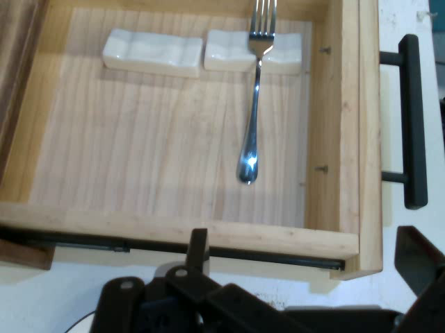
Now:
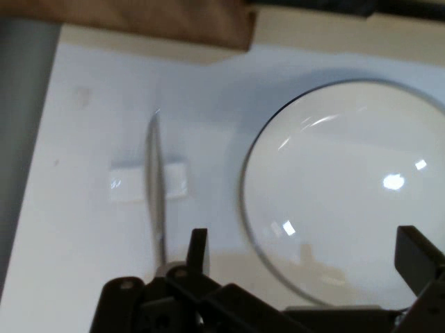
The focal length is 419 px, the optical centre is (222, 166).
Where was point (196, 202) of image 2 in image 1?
out of view
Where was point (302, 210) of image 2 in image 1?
out of view
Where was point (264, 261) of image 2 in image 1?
out of view
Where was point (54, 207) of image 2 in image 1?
out of view
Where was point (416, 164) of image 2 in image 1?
out of view
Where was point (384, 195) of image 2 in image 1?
out of view
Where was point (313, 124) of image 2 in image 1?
out of view
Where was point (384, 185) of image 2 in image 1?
out of view
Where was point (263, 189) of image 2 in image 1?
out of view
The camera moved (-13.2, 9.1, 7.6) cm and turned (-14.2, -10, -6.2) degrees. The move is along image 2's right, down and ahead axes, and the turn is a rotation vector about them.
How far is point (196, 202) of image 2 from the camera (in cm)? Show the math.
Same point in image 1: out of view, so can't triangulate
Depth by eye ≈ 37.2 cm
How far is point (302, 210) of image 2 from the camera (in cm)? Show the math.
Same point in image 1: out of view, so can't triangulate
Depth by eye ≈ 35.4 cm
